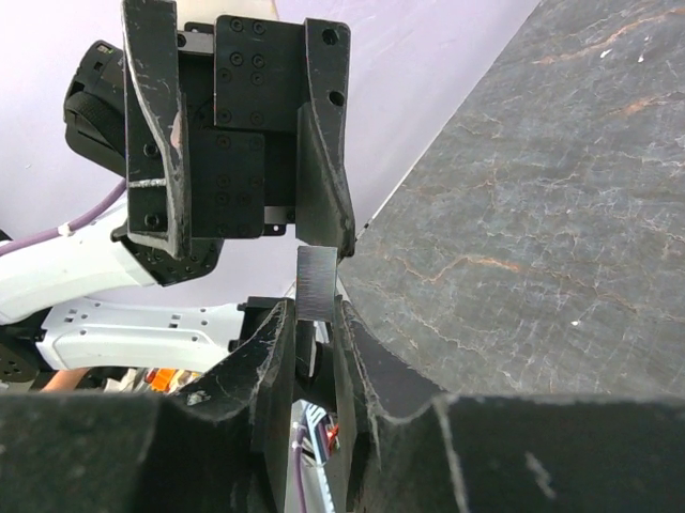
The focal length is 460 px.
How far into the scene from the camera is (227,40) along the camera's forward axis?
0.199 m

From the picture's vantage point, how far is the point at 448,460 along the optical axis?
0.036m

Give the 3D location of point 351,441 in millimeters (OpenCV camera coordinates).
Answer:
(2, 33, 83)

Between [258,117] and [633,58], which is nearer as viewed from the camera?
[258,117]

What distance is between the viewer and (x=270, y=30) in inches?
8.06

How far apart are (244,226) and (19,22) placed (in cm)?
55.1

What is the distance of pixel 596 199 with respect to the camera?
388 millimetres

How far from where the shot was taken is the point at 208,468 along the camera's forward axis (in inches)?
1.92

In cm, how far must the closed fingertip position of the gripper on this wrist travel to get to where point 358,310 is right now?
45.2

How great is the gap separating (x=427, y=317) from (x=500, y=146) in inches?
8.30

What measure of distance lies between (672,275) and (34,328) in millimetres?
518

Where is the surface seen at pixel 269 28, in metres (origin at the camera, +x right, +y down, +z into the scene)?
(-0.033, -0.102, 0.204)

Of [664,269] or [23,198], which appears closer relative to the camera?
[664,269]

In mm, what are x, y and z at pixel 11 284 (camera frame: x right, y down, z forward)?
(-273, 23, 364)

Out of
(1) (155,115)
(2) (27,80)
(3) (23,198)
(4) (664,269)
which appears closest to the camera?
(1) (155,115)

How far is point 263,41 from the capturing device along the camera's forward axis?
0.671ft

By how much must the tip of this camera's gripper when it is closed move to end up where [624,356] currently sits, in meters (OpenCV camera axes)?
(0.192, 0.048, 0.159)

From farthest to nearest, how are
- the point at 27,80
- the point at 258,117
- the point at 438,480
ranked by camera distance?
the point at 27,80
the point at 258,117
the point at 438,480

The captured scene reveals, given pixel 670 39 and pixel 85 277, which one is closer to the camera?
pixel 85 277

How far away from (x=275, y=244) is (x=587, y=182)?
480mm

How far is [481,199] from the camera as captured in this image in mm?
506

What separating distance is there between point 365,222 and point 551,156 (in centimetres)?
35.9

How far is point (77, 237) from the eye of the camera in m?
0.343

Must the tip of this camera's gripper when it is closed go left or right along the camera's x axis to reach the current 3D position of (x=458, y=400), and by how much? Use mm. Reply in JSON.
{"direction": "right", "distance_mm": 18}

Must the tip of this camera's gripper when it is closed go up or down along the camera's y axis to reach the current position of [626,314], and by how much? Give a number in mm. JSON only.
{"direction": "down", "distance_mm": 22}

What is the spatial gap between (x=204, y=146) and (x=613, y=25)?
467 millimetres

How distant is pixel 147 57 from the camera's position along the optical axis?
176 millimetres
